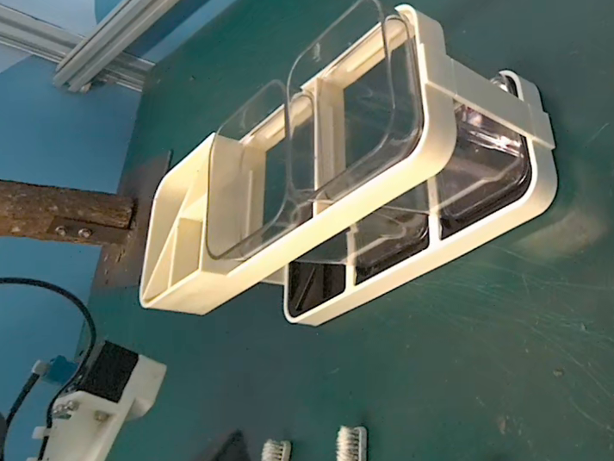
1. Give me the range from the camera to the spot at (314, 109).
0.306m
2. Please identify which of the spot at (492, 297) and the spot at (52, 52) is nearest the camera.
the spot at (492, 297)
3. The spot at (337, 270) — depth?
0.411m
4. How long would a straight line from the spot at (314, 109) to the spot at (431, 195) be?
0.076m
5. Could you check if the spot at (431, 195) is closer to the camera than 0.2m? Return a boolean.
false
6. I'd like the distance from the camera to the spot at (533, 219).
0.297m
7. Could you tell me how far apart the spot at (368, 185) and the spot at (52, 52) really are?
0.745m
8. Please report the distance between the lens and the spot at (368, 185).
0.265m
